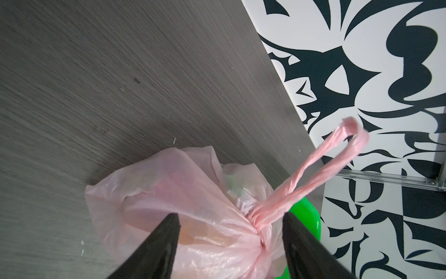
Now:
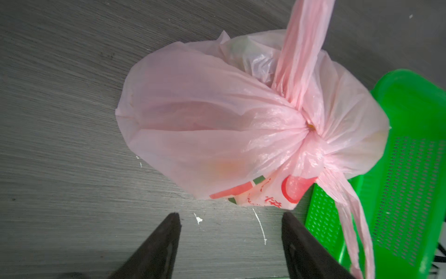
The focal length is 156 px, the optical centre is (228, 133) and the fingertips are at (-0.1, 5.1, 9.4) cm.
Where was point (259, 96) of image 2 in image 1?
[243, 226]
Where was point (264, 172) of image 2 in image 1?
out of view
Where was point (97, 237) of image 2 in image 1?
out of view
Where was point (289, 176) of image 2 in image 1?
out of view
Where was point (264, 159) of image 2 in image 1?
[236, 270]
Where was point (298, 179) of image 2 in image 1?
out of view
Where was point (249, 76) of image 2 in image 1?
[239, 211]
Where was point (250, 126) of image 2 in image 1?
[233, 245]
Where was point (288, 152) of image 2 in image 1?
[249, 264]
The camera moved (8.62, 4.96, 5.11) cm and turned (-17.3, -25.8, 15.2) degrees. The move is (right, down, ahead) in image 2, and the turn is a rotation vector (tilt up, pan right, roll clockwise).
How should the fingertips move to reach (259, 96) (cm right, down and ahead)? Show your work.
Same point in image 1: (243, 226)
Lens distortion: small
With the camera's turn undone = (243, 226) rotated by (17.3, 25.8, -15.2) degrees = (336, 164)
Shift in x = 336 - 259 = 77 px
Pixels from centre = 336 - 228 = 108 px
Depth = (focal length * move right - pixels from centre * move ahead) / shift = (156 * 8.62 - 108 * 5.11) / 77 = (1344.72 - 551.88) / 77 = 792.84 / 77 = 10.3 cm
Right of the camera = (x - centre x) * depth / focal length = (259 - 228) * 10.3 / 156 = 2.0 cm
Down from the camera = (y - centre y) * depth / focal length = (96 - 133) * 10.3 / 156 = -2.4 cm
Offset = (right, down, depth) - fingertips = (2.0, -2.4, 10.3) - (-0.1, 5.1, 9.4) = (2.1, -7.5, 0.9) cm
Between the fingers? no
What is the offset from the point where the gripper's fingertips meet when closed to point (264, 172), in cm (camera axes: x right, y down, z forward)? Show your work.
Same point in image 1: out of view, so can't triangulate
Depth by eye ≈ 12.2 cm
Right of the camera ≈ 2.8 cm
Down from the camera ≈ 2.9 cm
Offset = (right, down, depth) - fingertips = (2.8, 2.9, 12.2) - (-0.1, 5.1, 9.4) = (2.9, -2.2, 2.8) cm
Between the fingers? no
